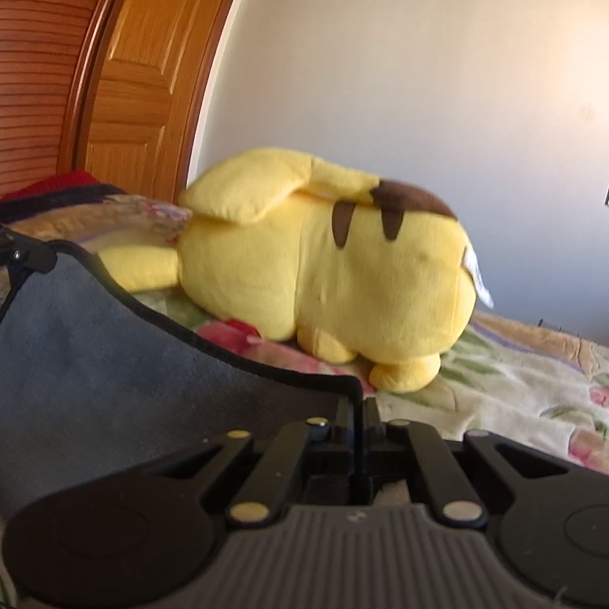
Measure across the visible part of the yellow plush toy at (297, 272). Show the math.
Physical span ≈ 21.7 cm
Endpoints: (271, 339), (339, 166)
Apparent span = √((339 − 271)² + (339 − 166)²) = 186 px
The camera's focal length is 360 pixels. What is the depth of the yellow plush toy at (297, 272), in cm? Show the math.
Distance from the camera = focal length × physical span / apparent span = 360 × 21.7 / 186 = 42.0 cm
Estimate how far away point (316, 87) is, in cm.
129.8
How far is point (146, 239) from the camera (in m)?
0.583
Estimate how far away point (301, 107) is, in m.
1.348
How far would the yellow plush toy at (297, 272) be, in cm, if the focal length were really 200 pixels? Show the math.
Distance from the camera = focal length × physical span / apparent span = 200 × 21.7 / 186 = 23.3 cm
